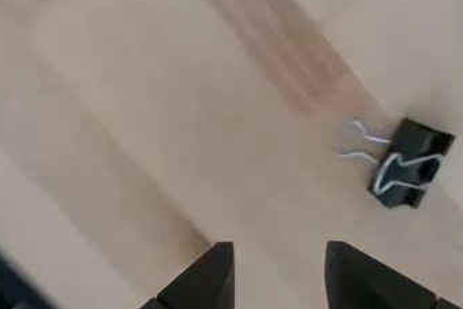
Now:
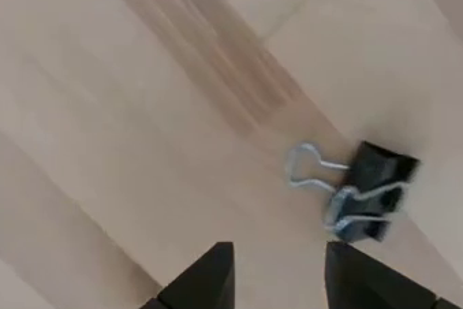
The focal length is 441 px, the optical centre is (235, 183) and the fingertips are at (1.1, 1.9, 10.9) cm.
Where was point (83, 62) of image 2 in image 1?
[161, 45]
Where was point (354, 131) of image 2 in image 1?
[397, 109]
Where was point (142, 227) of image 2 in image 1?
[201, 193]
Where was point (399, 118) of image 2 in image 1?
[437, 97]
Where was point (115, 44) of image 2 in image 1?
[190, 29]
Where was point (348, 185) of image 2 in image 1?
[392, 153]
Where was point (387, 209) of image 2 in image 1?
[423, 180]
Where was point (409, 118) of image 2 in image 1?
[446, 97]
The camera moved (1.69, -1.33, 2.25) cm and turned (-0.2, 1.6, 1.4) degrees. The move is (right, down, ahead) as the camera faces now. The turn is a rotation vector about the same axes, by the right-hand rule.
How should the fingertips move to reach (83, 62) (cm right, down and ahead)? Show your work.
Same point in image 1: (161, 45)
Lens distortion: small
Corrected for the turn = (161, 45) rotated by (0.2, -1.6, -1.4) degrees = (145, 45)
Shift in x = 145 - 83 = 62 px
Pixels from centre = 145 - 235 = -90 px
Depth = (focal length * move right - pixels from centre * move ahead) / shift = (441 * 1.69 - (-90) * 2.25) / 62 = (745.29 - (-202.5)) / 62 = 947.79 / 62 = 15.3 cm
Right of the camera = (x - centre x) * depth / focal length = (83 - 235) * 15.3 / 441 = -5.3 cm
Down from the camera = (y - centre y) * depth / focal length = (62 - 183) * 15.3 / 441 = -4.2 cm
From the fingertips = (right, down, depth) - fingertips = (-5.3, -4.2, 15.3) - (1.1, 1.9, 10.9) = (-6.4, -6.1, 4.4) cm
Between the fingers? no
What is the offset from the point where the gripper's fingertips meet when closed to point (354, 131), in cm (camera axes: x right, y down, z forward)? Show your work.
Same point in image 1: (397, 109)
Lens distortion: small
Corrected for the turn = (397, 109) rotated by (0.2, -1.6, -1.4) degrees = (381, 104)
Shift in x = 381 - 354 = 27 px
Pixels from centre = 381 - 235 = 146 px
Depth = (focal length * move right - pixels from centre * move ahead) / shift = (441 * 1.69 - 146 * 2.25) / 27 = (745.29 - 328.5) / 27 = 416.79 / 27 = 15.4 cm
Right of the camera = (x - centre x) * depth / focal length = (354 - 235) * 15.4 / 441 = 4.2 cm
Down from the camera = (y - centre y) * depth / focal length = (131 - 183) * 15.4 / 441 = -1.8 cm
From the fingertips = (right, down, depth) - fingertips = (4.2, -1.8, 15.4) - (1.1, 1.9, 10.9) = (3.1, -3.7, 4.5) cm
Between the fingers? no
